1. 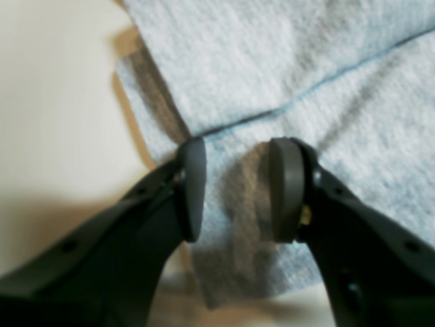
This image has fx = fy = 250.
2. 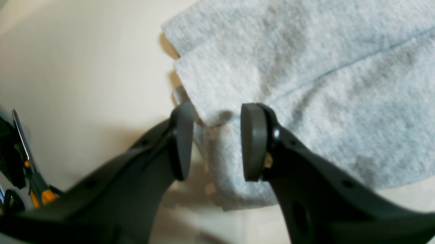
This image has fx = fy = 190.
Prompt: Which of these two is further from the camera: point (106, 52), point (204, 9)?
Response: Point (106, 52) is more distant.

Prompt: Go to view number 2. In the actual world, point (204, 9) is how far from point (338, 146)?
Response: About 0.160 metres apart.

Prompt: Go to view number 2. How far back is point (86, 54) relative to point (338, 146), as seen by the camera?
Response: It's 0.078 metres farther away.

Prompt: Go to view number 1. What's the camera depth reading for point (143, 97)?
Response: Roughly 0.125 metres.

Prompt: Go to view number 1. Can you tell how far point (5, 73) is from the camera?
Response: It's 0.137 metres away.

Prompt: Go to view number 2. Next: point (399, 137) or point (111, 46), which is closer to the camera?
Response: Looks like point (399, 137).

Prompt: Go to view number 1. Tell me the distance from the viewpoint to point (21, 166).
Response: Roughly 0.144 metres from the viewpoint.

